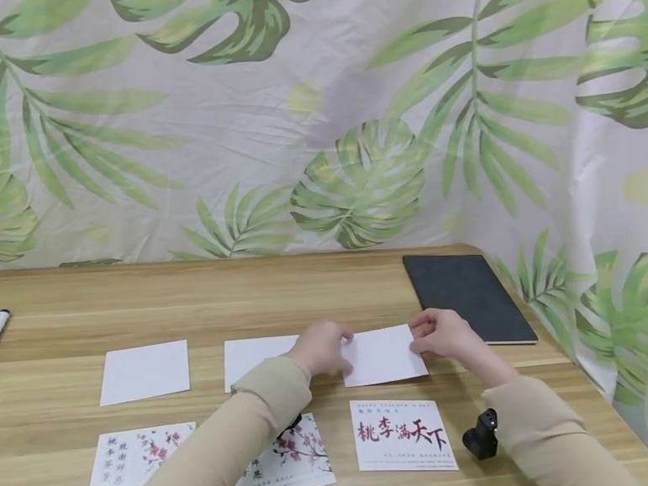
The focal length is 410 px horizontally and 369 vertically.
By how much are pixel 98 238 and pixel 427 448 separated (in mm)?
609

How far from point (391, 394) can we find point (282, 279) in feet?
0.892

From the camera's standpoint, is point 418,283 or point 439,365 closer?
point 439,365

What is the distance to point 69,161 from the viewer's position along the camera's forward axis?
0.572 metres

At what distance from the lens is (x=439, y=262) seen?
2.524ft

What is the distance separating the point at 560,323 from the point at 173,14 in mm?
722

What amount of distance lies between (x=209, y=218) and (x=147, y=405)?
0.338 metres

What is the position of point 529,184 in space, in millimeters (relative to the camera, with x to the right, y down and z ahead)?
(322, -102, 679)

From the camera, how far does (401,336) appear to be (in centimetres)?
59.0

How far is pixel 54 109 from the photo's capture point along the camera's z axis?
0.520 meters

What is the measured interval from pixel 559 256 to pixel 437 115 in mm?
299

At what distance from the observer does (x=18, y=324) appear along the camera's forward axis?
1.868 feet

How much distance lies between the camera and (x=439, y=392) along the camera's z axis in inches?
21.25

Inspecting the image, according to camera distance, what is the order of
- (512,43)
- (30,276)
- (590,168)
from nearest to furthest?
(590,168), (512,43), (30,276)

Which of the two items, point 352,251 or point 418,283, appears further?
point 352,251

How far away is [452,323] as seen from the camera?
522mm

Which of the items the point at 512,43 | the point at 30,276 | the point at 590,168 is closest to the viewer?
the point at 590,168

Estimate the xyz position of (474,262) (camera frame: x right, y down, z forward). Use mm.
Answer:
(274, 40, 775)

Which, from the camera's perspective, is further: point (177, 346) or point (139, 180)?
point (139, 180)

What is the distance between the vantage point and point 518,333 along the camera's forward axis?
620 mm

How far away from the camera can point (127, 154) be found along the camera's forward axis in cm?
59.6

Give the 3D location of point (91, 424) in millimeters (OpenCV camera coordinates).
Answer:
(-276, 240, 456)

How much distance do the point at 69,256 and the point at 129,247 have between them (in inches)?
4.19
